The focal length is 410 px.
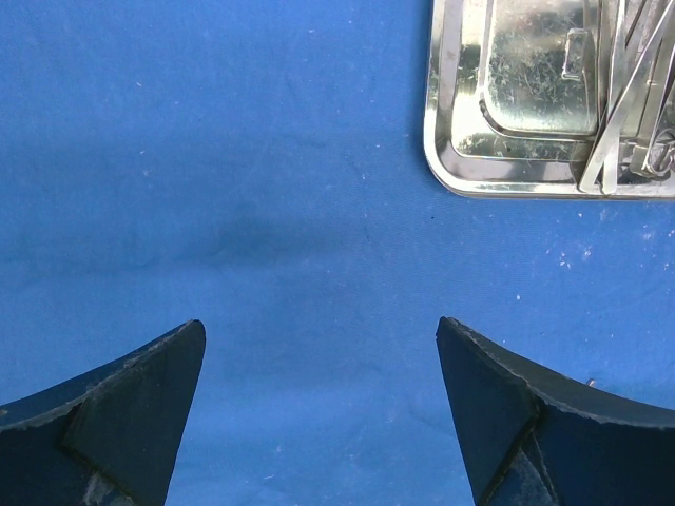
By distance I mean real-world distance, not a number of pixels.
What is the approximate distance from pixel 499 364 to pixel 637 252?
0.795 ft

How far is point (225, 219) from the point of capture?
215 millimetres

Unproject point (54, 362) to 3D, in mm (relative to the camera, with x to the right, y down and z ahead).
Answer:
(-153, 56, 214)

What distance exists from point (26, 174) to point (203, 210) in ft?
0.266

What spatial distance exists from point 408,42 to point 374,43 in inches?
0.72

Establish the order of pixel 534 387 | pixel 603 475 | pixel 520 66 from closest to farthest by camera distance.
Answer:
pixel 603 475, pixel 534 387, pixel 520 66

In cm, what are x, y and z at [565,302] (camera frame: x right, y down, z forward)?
(14.7, 3.0, 27.0)

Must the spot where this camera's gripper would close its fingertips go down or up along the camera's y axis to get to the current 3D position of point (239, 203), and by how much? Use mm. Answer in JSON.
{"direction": "up", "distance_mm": 52}

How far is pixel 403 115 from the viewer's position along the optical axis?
0.727 ft

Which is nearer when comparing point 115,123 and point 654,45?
point 115,123

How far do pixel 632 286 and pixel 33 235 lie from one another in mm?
361

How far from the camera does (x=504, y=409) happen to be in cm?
9.0

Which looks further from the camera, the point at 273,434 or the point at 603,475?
the point at 273,434

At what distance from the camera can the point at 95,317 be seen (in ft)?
0.698

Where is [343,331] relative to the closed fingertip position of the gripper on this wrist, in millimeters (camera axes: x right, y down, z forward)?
(8, 20, 94)

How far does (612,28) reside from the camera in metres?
0.234

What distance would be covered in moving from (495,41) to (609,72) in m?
0.076

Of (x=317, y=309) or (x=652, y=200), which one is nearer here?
(x=317, y=309)

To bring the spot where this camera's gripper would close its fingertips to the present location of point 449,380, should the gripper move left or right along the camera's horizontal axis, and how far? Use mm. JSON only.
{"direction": "right", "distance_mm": 42}

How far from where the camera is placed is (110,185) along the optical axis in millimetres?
200

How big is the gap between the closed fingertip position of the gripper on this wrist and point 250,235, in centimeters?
9.0

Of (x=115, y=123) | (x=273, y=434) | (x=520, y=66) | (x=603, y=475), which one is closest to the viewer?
(x=603, y=475)

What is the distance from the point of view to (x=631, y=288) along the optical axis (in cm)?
28.0

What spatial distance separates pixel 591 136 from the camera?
0.248 metres

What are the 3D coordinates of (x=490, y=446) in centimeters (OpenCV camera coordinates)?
(3.5, 4.6, 9.8)

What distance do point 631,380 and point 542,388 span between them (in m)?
0.279

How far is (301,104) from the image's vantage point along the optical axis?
210 mm
